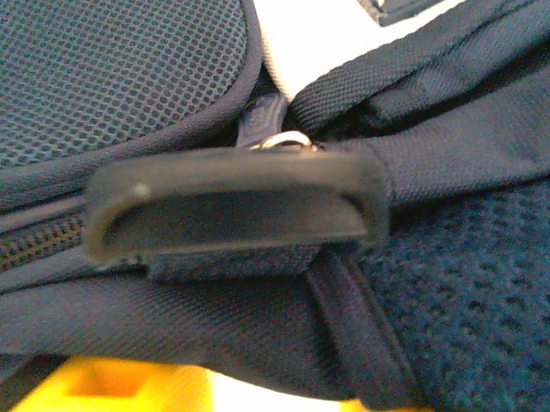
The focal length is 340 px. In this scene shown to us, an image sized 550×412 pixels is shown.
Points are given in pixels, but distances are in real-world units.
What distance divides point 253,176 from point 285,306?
1.36 inches

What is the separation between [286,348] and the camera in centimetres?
6.3

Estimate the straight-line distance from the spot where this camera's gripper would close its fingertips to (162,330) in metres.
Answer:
0.042

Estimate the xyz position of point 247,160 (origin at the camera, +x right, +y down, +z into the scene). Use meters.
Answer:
(-0.003, -0.006, 0.043)

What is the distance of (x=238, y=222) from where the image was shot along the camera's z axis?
4.7 cm

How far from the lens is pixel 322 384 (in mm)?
61

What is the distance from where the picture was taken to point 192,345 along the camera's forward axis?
59mm

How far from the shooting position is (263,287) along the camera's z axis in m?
0.067

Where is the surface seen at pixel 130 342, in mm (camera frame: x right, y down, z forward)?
(-25, 24, 58)

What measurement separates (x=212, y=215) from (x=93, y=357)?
3.7 centimetres

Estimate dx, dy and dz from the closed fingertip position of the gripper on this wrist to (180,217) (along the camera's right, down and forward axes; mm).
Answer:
(-14, -28, -50)

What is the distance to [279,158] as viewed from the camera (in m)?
0.043

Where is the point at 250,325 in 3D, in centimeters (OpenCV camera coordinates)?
(-0.4, 2.3, 6.3)

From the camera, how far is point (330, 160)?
0.147 feet

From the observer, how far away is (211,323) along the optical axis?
6.0 centimetres

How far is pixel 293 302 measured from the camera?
67 mm

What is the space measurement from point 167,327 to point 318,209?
35 mm
